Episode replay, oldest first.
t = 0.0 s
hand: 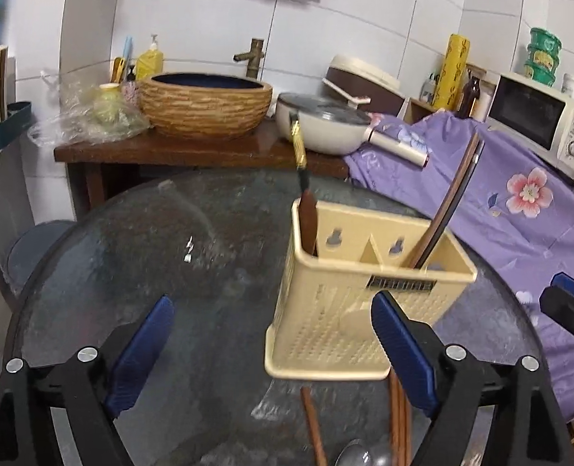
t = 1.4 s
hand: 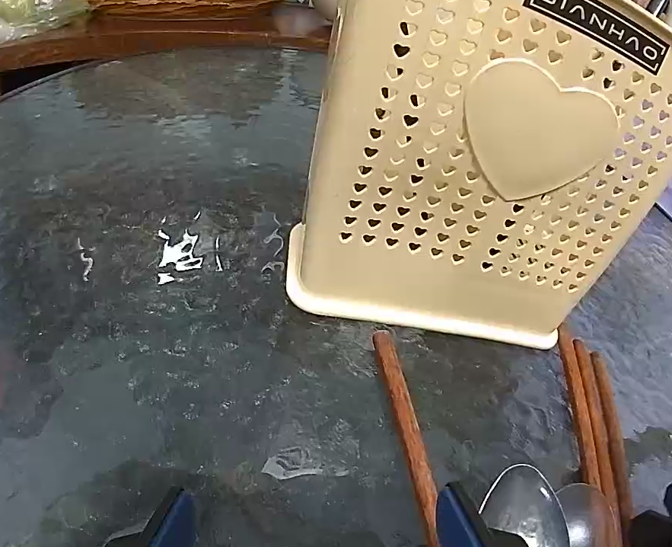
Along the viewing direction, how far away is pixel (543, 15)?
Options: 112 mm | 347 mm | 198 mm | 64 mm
112 mm
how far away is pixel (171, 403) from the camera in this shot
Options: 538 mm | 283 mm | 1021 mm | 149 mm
149 mm
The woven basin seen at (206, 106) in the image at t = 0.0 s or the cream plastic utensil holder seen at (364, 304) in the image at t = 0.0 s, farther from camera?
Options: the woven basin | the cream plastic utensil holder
the woven basin
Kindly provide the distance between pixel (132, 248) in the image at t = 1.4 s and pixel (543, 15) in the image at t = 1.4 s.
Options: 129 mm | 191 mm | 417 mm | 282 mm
191 mm
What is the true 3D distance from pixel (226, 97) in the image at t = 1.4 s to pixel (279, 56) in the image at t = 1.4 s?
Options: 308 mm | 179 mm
179 mm
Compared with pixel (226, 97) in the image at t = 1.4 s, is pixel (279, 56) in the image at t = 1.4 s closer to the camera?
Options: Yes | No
No
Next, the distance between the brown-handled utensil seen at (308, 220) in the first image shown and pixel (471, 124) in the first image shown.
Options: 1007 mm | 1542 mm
1007 mm
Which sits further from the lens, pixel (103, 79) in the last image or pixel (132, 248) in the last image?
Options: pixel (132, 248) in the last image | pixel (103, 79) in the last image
pixel (103, 79) in the last image
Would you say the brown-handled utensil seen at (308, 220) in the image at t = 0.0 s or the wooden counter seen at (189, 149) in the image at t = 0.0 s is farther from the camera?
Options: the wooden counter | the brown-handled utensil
the wooden counter
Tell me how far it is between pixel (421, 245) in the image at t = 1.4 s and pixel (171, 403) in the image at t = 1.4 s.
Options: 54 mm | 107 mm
107 mm
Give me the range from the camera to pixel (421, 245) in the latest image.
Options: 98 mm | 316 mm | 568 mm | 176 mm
176 mm
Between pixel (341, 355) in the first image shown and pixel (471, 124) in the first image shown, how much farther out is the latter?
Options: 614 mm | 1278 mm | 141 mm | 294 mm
614 mm
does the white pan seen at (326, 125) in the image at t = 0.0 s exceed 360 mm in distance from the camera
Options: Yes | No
Yes
